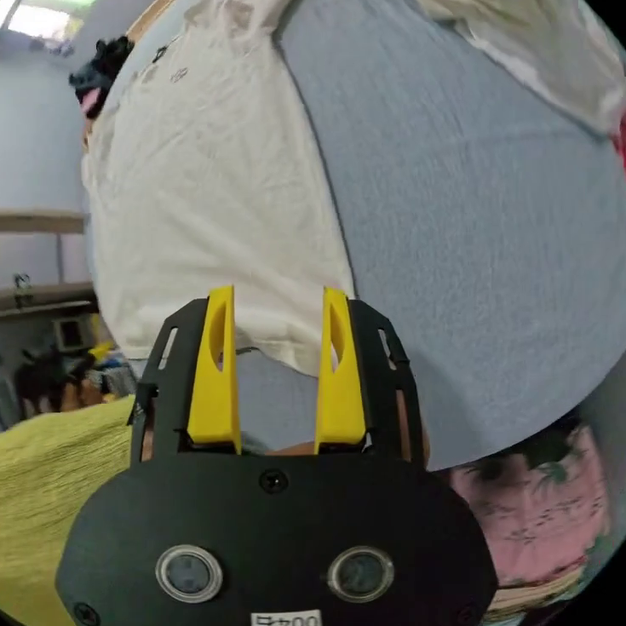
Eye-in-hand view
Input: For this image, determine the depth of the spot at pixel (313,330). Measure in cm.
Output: The depth is 24.7 cm.
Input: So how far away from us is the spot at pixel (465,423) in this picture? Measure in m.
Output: 0.198 m or so.
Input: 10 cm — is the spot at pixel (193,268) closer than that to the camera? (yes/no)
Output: no
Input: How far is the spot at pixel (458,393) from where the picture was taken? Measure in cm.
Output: Roughly 19.8 cm.
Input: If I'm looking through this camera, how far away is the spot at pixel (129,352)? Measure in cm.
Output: Its depth is about 43.5 cm.
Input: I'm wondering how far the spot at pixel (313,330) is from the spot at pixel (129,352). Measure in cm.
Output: About 46.1 cm apart.
